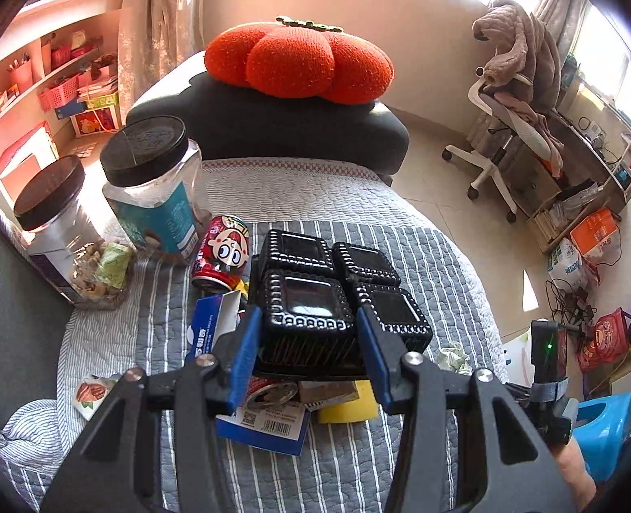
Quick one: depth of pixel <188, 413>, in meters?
0.050

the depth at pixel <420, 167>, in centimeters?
109.9

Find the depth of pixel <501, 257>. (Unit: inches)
35.0

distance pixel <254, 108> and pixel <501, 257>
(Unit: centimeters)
110.1

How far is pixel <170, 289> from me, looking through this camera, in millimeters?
261

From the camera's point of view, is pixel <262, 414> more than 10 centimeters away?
yes

